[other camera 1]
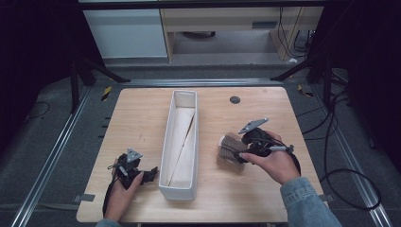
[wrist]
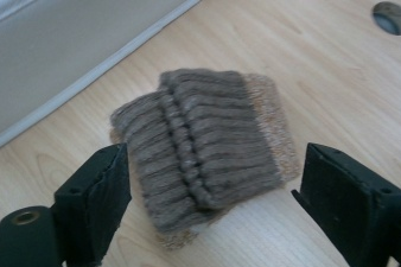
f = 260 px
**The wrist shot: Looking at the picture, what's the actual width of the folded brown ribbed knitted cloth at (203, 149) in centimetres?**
8.2 cm

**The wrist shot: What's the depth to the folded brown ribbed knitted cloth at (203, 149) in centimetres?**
14.0 cm

